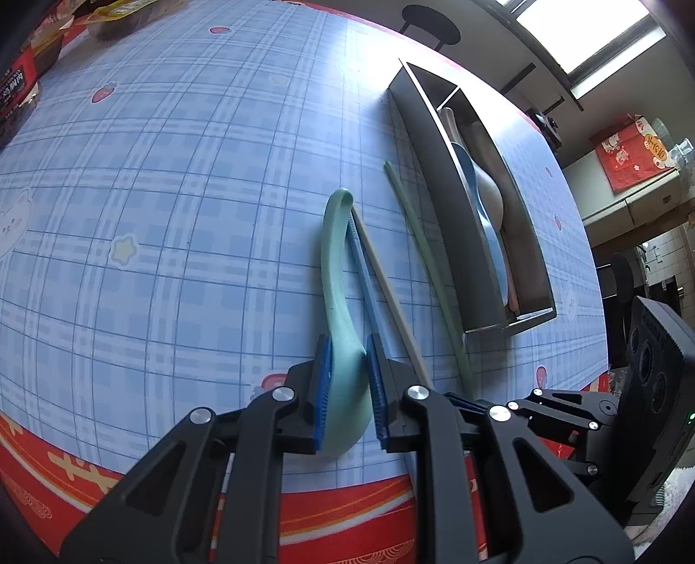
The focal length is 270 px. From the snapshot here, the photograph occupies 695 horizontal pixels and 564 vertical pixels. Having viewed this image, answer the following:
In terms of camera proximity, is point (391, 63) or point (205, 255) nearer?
point (205, 255)

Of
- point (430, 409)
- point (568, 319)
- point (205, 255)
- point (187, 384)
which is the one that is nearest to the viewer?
point (430, 409)

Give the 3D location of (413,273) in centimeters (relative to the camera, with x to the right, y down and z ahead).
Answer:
(4.4, -0.3, 17.6)

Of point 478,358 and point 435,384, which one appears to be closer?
point 435,384

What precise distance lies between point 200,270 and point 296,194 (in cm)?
7.4

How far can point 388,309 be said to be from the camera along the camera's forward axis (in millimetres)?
161

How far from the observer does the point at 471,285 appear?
6.75 inches

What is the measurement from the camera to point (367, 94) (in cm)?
22.2

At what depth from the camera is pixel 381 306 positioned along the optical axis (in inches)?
6.28

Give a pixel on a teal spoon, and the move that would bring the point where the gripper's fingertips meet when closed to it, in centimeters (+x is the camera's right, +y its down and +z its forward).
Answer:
(339, 277), offset (-0.4, -3.6, 1.1)

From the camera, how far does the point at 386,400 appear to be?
76 mm

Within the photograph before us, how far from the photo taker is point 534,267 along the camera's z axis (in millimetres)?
196

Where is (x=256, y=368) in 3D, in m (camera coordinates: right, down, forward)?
(-0.046, 0.045, 0.123)

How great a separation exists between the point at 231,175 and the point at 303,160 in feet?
0.17

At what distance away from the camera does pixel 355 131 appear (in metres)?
0.20

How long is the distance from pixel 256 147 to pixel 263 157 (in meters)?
0.01

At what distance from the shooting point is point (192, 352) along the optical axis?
11.2cm

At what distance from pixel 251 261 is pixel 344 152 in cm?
10.9
